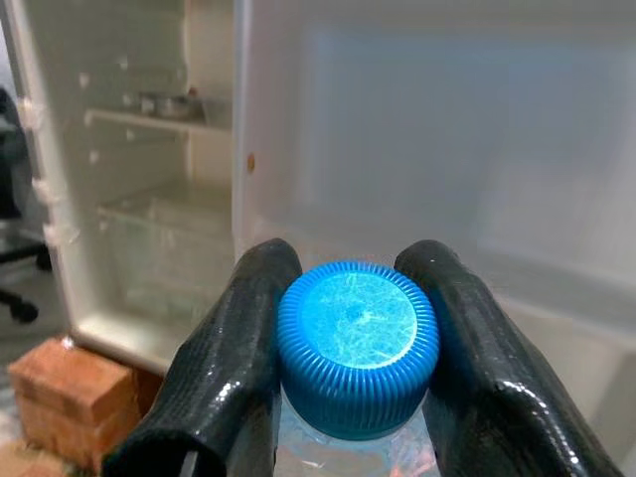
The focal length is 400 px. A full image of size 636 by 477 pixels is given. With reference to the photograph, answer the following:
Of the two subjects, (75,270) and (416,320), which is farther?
(75,270)

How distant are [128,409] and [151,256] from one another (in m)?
0.30

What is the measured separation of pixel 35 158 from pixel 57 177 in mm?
41

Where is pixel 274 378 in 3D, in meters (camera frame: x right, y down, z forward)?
(-0.007, 0.022, 0.062)

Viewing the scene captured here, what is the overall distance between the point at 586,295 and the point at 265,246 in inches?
11.13

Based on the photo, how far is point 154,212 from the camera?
0.86 meters

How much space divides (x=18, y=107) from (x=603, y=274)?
0.78 m

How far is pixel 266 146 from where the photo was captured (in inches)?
13.70

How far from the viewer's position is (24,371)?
0.74 m

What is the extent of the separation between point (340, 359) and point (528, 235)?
0.909ft

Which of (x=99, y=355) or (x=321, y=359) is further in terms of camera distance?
(x=99, y=355)

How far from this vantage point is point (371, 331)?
68 millimetres

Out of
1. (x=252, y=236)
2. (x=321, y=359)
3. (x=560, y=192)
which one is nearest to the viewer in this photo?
(x=321, y=359)

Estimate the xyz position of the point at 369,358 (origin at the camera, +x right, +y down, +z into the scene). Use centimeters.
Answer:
(0.8, 2.0, 6.4)

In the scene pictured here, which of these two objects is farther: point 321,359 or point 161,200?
point 161,200

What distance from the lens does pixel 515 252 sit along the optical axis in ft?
0.99

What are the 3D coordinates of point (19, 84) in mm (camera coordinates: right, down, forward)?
(-450, -229, 600)

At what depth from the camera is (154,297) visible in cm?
79.3

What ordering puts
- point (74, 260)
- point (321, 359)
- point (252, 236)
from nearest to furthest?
point (321, 359)
point (252, 236)
point (74, 260)

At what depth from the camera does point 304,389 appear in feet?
0.21

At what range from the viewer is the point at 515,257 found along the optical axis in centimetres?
30.2

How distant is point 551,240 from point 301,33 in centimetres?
24.2

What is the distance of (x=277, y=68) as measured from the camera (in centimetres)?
32.1
